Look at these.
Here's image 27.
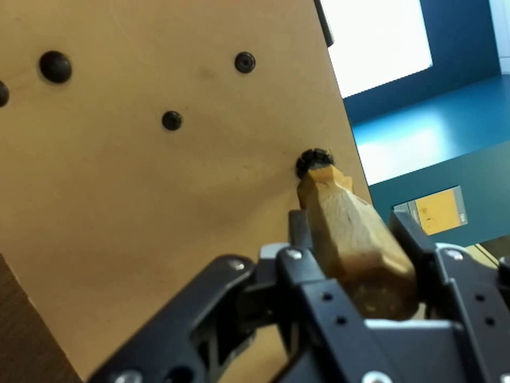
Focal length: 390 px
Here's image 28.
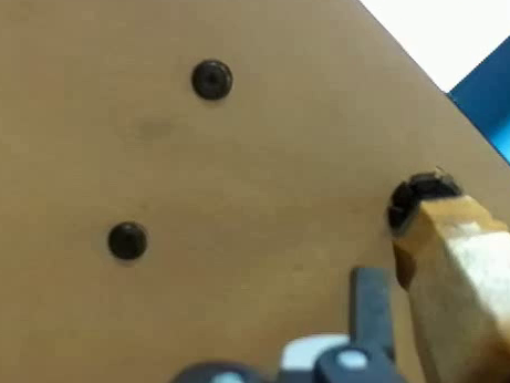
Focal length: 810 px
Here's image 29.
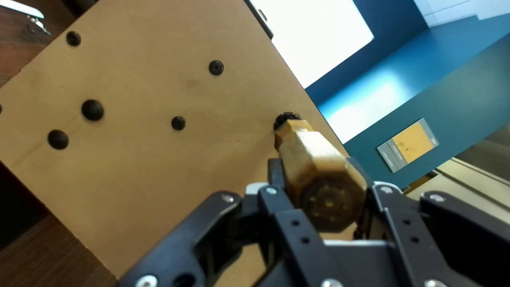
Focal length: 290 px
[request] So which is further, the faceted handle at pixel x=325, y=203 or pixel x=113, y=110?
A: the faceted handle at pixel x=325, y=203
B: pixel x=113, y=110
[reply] B
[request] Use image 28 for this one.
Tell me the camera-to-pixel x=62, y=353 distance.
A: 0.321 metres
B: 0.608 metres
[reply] A
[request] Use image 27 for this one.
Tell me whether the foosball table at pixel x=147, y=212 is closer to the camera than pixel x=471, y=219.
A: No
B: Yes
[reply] B
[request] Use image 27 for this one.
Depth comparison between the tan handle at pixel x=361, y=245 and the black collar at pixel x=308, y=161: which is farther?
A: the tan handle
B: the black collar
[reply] B
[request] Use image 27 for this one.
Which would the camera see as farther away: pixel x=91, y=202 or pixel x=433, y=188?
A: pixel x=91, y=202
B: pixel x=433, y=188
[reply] B
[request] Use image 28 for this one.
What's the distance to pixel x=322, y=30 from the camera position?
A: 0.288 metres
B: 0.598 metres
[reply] A
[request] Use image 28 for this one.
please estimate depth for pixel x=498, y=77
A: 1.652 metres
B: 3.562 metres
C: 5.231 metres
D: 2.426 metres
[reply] B
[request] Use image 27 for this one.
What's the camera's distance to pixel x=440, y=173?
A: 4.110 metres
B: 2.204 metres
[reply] B
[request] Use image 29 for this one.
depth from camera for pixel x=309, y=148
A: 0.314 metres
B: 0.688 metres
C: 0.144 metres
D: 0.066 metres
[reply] C
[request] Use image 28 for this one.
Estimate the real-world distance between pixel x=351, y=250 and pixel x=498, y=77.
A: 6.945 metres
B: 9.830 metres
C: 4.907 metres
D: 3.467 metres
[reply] D
